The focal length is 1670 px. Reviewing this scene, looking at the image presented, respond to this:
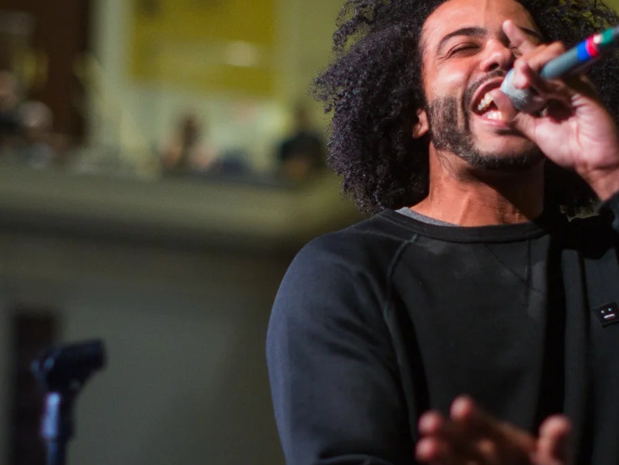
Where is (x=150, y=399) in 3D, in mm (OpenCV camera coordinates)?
(-1199, 1253, 12559)

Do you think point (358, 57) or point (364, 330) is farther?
point (358, 57)

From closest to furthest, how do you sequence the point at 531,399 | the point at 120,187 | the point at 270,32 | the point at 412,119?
the point at 531,399, the point at 412,119, the point at 120,187, the point at 270,32

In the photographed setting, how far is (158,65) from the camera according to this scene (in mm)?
12636

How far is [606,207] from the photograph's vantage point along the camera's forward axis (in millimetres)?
1848

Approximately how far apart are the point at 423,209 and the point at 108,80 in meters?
11.8

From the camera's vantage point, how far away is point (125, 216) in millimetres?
12232

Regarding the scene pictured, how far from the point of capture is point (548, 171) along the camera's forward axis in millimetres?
2275

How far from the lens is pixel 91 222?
1228cm

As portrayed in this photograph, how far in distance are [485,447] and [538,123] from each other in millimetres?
505

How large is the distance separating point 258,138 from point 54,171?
168 cm

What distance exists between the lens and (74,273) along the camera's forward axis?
40.7 feet

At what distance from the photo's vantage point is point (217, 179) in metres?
12.4

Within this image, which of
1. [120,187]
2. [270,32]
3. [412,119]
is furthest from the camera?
[270,32]

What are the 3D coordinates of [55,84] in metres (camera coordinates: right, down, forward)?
(-2.07, -1.21, 13.69)

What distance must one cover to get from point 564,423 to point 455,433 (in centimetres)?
10

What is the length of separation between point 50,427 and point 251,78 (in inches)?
351

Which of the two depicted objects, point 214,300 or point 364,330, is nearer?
point 364,330

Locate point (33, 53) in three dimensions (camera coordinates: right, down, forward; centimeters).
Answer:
(-229, -148, 1397)

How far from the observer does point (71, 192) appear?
11974mm

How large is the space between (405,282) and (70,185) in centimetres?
1026

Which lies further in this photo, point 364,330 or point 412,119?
point 412,119

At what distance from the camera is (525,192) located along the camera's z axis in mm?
2030
